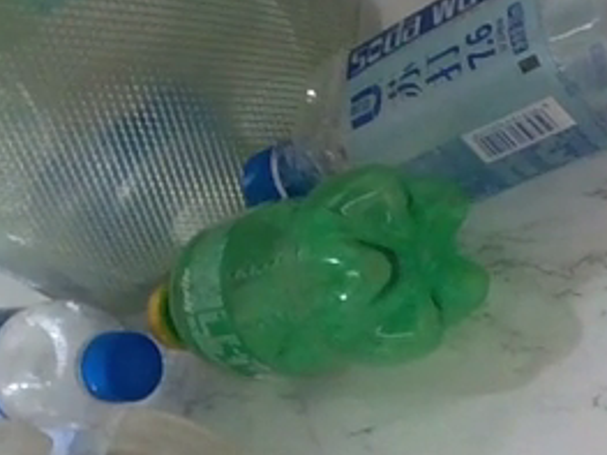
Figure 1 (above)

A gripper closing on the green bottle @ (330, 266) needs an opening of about 5.3 centimetres.
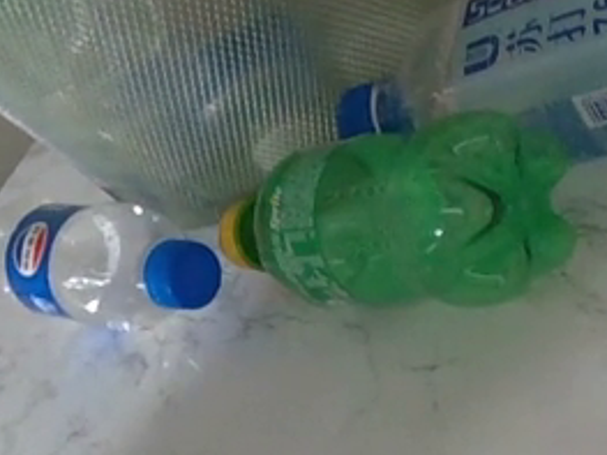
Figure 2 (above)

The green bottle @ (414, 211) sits 28.1 centimetres from the camera.
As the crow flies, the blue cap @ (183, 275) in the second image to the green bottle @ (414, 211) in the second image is 14.0 centimetres.
